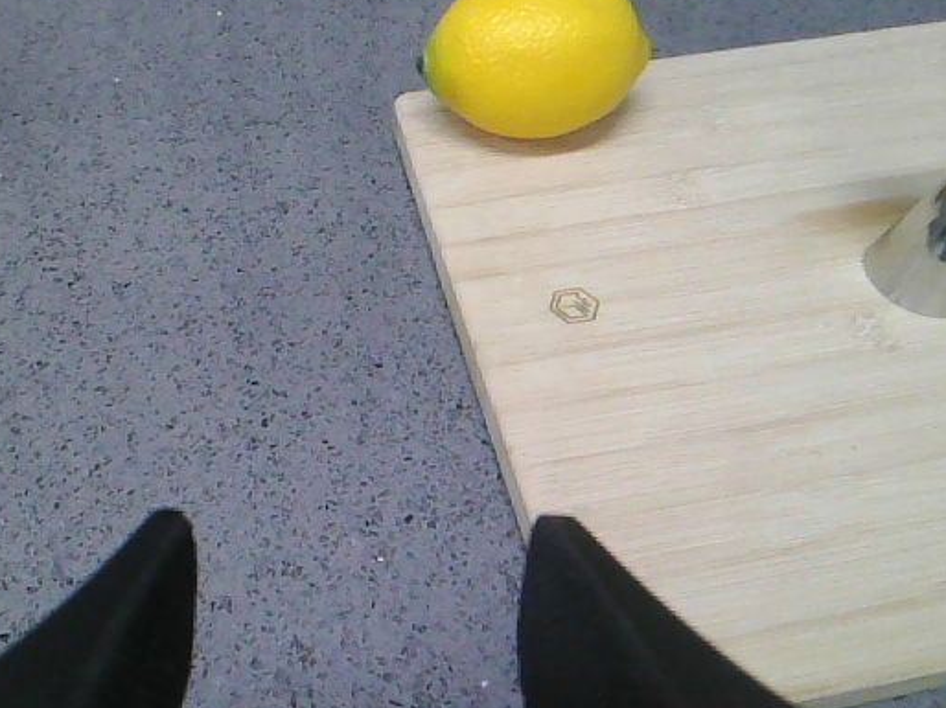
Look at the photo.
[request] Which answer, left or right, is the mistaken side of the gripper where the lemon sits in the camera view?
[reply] left
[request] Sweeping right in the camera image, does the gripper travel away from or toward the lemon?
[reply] toward
